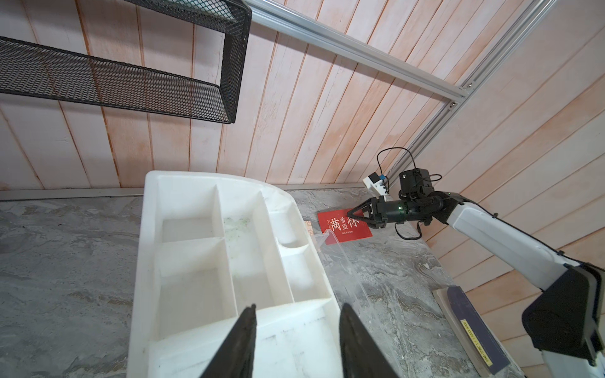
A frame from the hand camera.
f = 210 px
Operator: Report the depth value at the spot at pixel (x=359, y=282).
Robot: Around 51.4 cm
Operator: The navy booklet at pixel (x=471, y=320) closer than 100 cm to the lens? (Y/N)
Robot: Y
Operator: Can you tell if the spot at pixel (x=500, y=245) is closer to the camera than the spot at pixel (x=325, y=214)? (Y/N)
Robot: Y
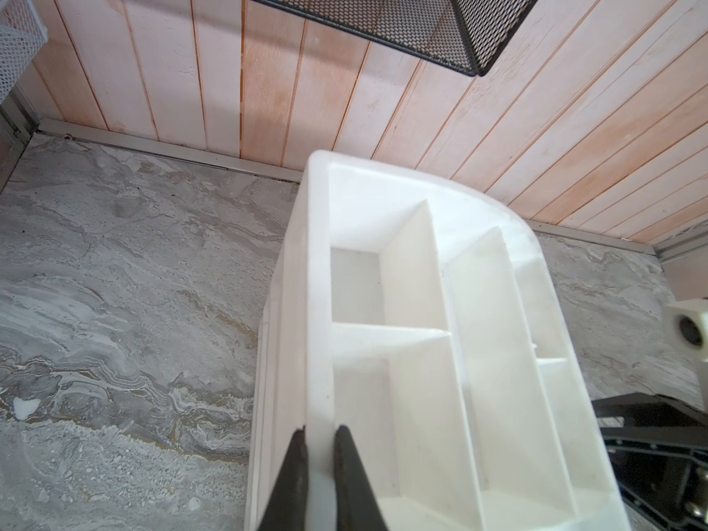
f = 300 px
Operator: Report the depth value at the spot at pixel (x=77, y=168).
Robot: Around 34.1 cm
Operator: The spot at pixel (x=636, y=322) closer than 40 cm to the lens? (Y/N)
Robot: N
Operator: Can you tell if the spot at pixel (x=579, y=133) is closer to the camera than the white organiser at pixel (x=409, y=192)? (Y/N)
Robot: N
